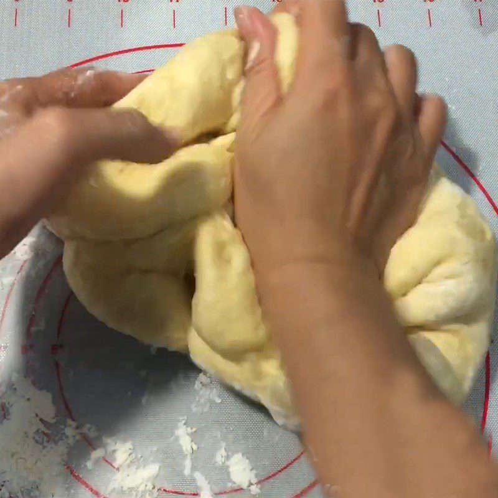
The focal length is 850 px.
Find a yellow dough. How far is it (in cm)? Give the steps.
Location: (205, 241)
Endpoints: (77, 185), (488, 325)
Size in the image = sqrt((488 - 77)**2 + (325 - 185)**2) = 434 px
Actual size ~ 19.5 cm
Distance from the camera = focal length * actual size / size in the image = 850 * 19.5 / 434 = 38.2 cm
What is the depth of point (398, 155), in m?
0.390
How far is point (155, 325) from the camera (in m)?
0.405
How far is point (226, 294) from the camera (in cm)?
37.1
